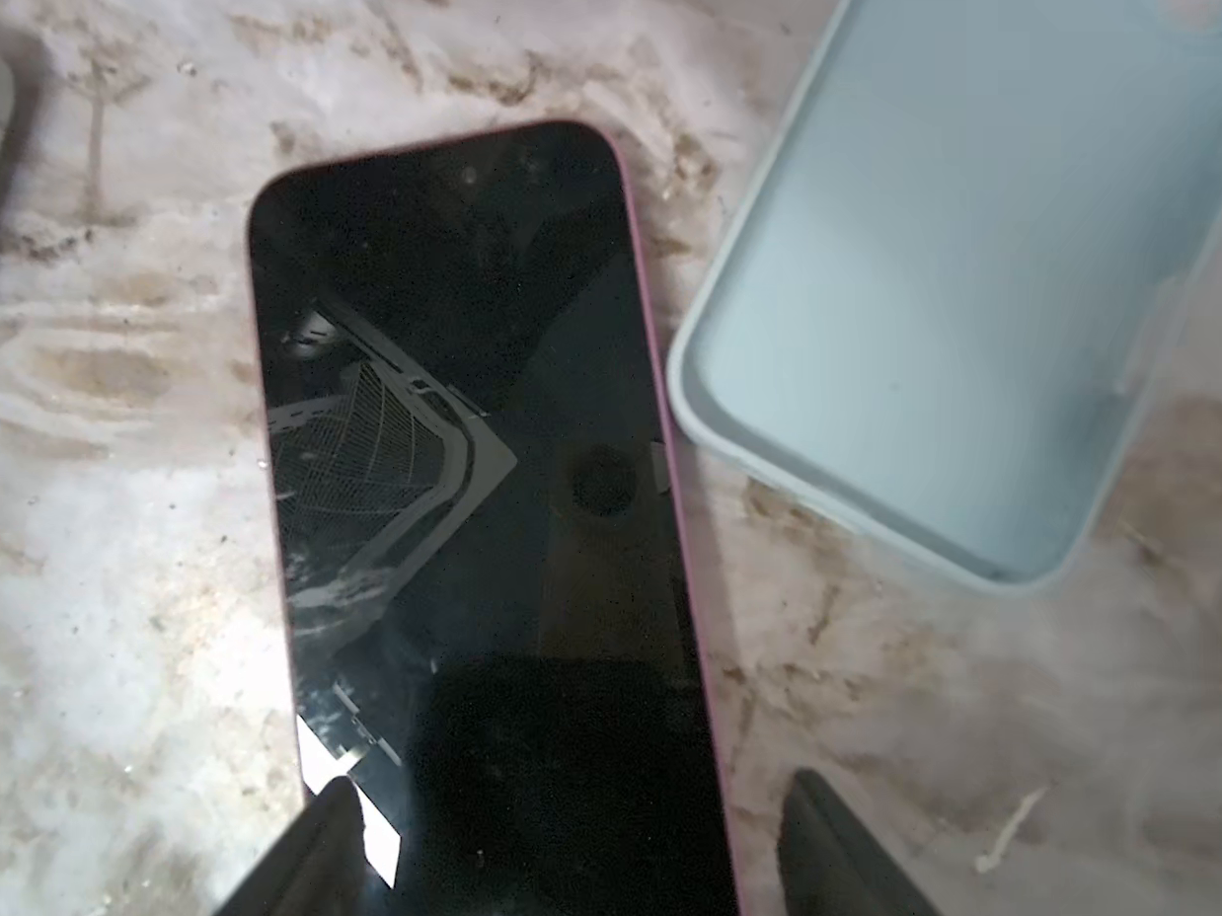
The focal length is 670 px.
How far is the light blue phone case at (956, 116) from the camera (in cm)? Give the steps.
True size ≈ 7.9 cm
Opposite edges: (816, 54), (1211, 231)
Size in pixels = √((1211 − 816)² + (231 − 54)²) = 433 px
Depth = focal length × true size / size in pixels = 670 × 7.9 / 433 = 12.2 cm
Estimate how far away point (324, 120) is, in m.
0.134
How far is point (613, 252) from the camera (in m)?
0.124
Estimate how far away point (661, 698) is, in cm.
11.5
